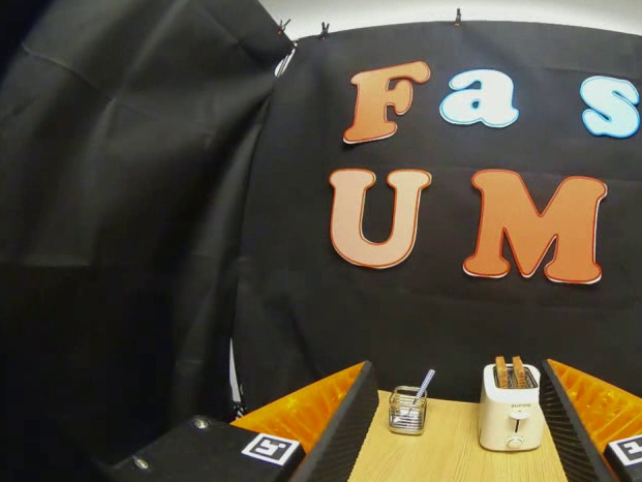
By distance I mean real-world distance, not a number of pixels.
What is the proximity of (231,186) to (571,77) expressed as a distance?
3.686ft

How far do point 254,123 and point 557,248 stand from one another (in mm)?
1058

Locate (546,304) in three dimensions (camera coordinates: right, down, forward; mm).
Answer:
(500, 179, 637)

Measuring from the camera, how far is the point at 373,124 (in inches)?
37.39

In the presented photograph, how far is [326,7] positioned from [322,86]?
73.3 centimetres

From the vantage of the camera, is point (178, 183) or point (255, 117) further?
point (255, 117)

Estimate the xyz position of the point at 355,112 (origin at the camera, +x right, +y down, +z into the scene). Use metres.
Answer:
(0.081, -0.456, 0.994)

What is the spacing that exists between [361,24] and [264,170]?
0.833 m

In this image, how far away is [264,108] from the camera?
3.808ft

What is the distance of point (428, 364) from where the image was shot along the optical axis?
773 mm

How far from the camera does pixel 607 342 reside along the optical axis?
1.817 feet

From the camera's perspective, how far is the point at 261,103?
3.763 ft

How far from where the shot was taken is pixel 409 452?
0.477 m

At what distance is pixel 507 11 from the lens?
0.895 metres

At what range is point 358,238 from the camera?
0.897m

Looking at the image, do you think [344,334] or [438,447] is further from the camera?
[344,334]

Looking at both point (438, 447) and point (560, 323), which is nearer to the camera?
point (438, 447)

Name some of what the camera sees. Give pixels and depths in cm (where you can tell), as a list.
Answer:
- wire holder (407, 411)
- white toaster (510, 408): 43.5 cm
- wooden table (454, 472): 39.2 cm
